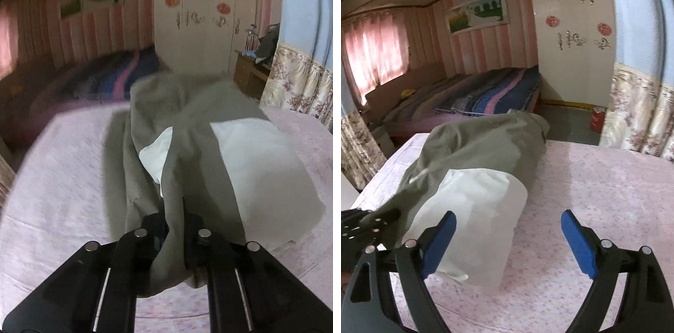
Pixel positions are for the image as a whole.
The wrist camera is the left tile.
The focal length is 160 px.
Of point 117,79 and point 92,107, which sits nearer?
point 92,107

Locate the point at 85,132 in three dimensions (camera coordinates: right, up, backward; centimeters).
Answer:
(-20.3, 8.5, -35.2)

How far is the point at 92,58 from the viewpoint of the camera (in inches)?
83.72

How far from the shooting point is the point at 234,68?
212.0cm

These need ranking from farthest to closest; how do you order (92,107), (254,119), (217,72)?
(217,72)
(92,107)
(254,119)

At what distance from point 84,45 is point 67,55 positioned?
446 mm

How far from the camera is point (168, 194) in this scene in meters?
0.105

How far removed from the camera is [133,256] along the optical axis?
0.063 metres

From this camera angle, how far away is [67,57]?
2.150 metres

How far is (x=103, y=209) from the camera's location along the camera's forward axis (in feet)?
0.742

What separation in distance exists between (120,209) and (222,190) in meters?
0.157

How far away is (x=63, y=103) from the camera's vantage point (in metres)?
1.065

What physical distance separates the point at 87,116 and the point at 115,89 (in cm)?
82.9

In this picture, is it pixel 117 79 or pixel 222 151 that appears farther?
pixel 117 79

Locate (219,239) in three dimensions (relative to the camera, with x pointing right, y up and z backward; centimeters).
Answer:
(2.7, -3.8, -7.3)

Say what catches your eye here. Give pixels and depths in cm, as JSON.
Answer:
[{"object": "grey-green garment", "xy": [186, 144], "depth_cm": 16.0}]

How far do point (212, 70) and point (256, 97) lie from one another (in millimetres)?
1087

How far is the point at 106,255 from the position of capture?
0.069 metres
